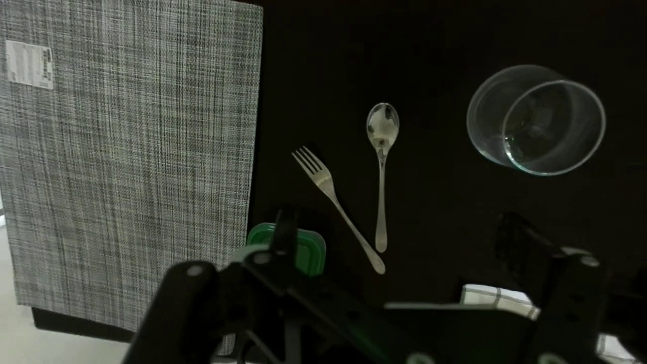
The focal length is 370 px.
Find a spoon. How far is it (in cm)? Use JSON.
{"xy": [382, 120], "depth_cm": 38.9}
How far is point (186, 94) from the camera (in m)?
0.397
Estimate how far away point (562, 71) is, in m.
0.353
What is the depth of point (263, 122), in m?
0.413
